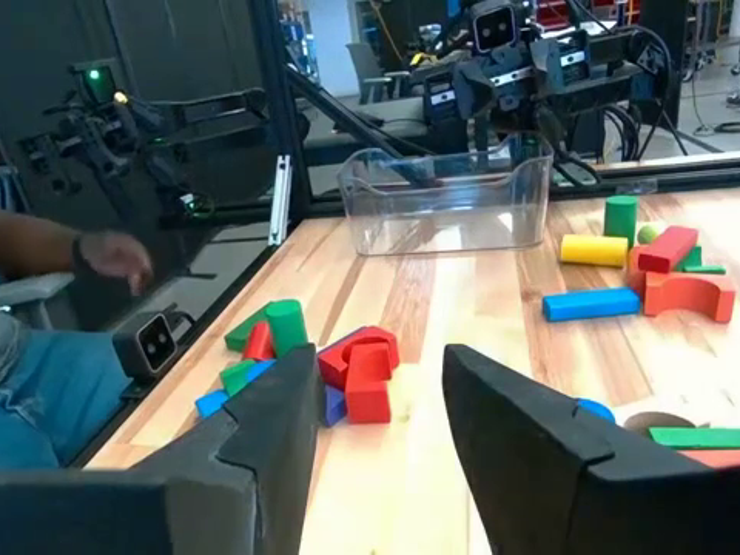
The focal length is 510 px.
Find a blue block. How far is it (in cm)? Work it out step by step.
Location: (580, 306)
Edge pixels: (543, 309), (639, 299)
Apparent size = sqrt((639 - 543)**2 + (309 - 299)**2) = 97 px
Real size ~ 8.0 cm
Depth = focal length * real size / apparent size = 510 * 8.0 / 97 = 42.1 cm
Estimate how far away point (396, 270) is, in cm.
59.3
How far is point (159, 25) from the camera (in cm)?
201.8
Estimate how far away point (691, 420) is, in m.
0.32
